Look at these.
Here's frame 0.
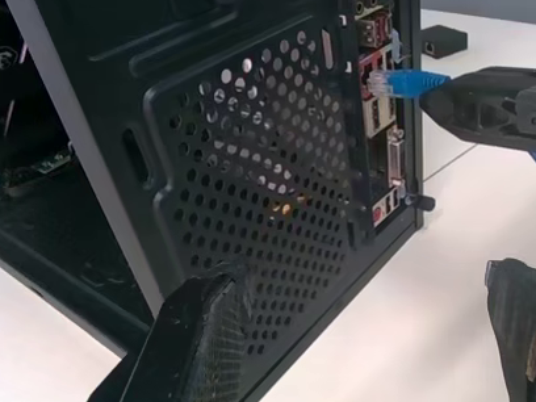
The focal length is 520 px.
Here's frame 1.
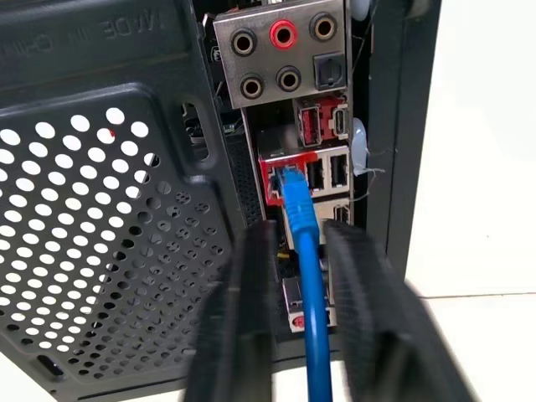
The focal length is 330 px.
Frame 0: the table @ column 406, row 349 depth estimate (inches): 10.7
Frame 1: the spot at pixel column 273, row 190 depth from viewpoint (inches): 4.8
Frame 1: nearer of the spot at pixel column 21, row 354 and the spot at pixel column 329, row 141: spot at pixel column 329, row 141
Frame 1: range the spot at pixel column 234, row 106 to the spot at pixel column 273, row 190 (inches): 1.4
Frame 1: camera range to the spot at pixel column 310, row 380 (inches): 2.8
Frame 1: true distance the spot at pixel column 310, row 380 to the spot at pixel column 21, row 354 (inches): 5.9
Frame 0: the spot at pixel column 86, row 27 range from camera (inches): 6.0
